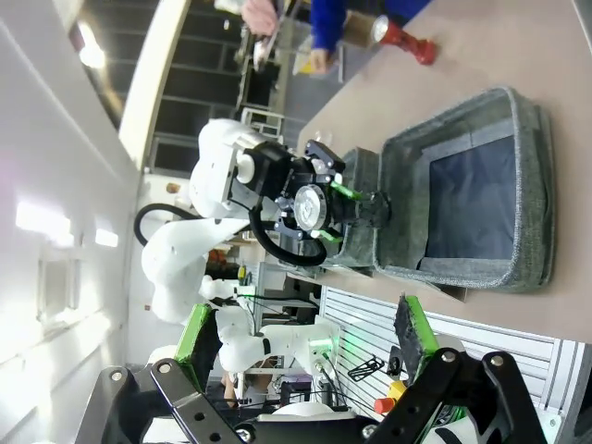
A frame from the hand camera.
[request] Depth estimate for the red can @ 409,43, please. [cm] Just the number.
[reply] 51.1
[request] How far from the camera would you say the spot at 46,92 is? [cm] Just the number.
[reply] 196.9
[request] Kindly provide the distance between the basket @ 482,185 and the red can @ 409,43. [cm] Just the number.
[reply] 28.8
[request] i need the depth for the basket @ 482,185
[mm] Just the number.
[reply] 415
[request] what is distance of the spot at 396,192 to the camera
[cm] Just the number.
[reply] 55.3
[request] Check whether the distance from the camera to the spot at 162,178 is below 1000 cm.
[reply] yes
